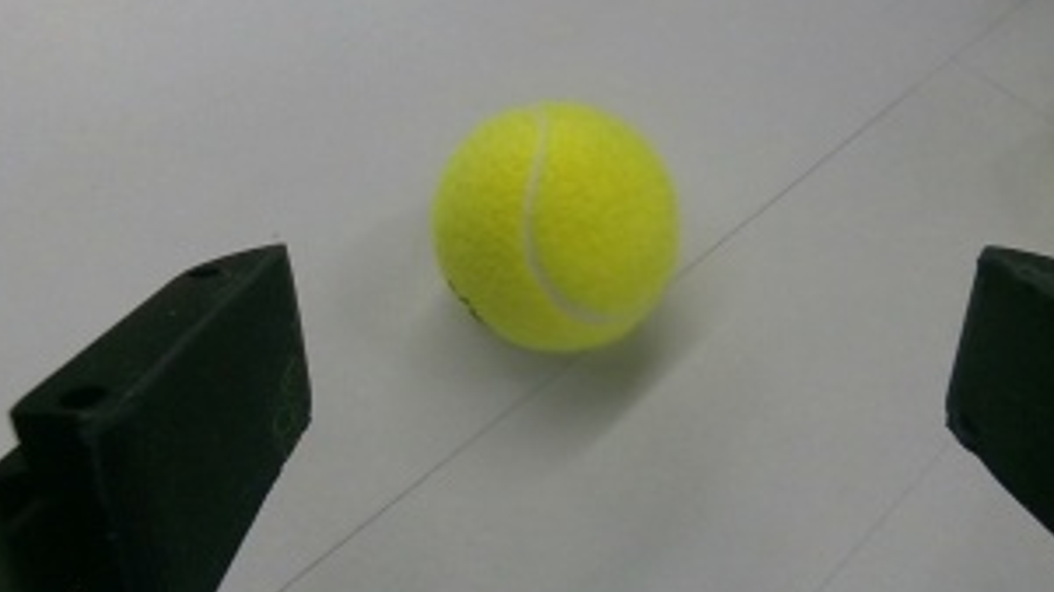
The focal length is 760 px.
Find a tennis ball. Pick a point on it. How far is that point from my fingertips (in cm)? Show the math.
Where the fingertips would meet: pixel (614, 317), depth ~ 10.8 cm
Tennis ball: pixel (551, 208), depth ~ 17.8 cm
Ahead = object depth - fingertip depth = 17.8 - 10.8 = 7.0 cm
Right of the fingertips ~ -1.2 cm
Down from the fingertips ~ -2.9 cm
Total distance = sqrt(ahead**2 + right**2 + down**2) = sqrt(7.0**2 + (-1.2)**2 + (-2.9)**2) = 7.7 cm
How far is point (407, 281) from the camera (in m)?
0.24
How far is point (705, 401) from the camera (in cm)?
22.1
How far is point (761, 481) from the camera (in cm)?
21.0
